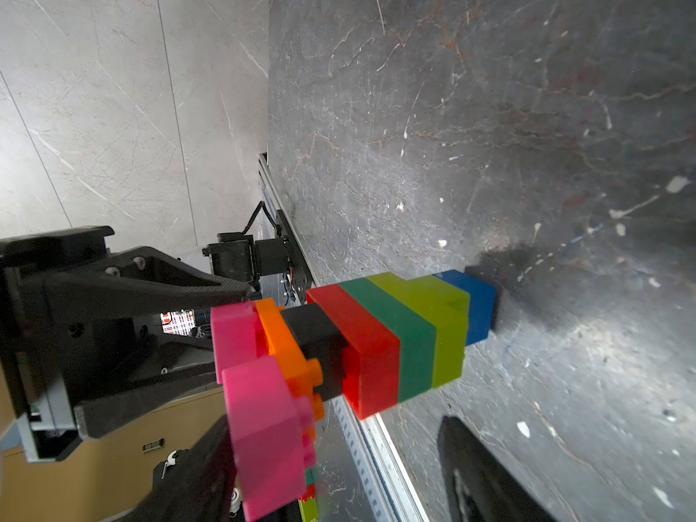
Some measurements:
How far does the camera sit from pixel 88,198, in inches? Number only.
25.2

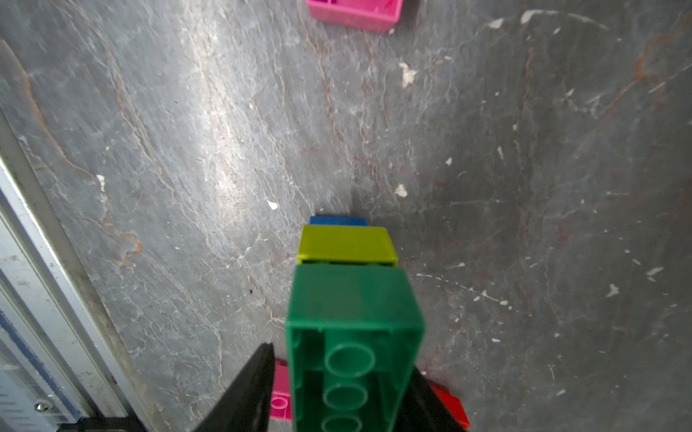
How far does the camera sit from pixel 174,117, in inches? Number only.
4.6

